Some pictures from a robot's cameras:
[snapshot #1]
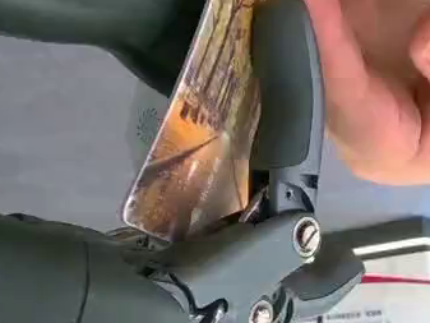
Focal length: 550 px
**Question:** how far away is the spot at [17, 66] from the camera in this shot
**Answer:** 2.15m

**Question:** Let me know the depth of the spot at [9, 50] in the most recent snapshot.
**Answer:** 2.03m

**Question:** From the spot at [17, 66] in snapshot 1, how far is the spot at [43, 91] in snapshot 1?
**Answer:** 0.24m

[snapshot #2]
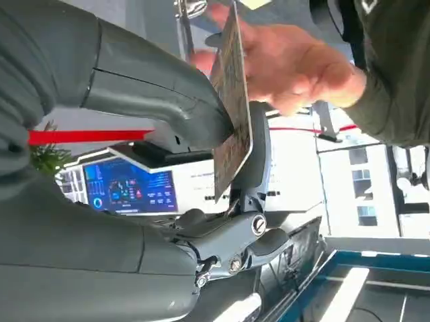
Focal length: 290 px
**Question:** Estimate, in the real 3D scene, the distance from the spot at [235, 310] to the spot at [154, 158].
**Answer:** 2.03m

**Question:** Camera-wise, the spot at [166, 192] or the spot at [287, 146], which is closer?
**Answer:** the spot at [287, 146]

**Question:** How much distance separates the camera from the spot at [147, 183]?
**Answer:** 6.99m

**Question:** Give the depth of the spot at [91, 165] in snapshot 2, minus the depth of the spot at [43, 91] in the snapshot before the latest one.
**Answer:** 5.02m

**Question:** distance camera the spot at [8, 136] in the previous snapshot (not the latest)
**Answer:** 2.85m

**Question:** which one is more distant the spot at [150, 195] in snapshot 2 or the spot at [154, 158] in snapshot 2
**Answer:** the spot at [150, 195] in snapshot 2

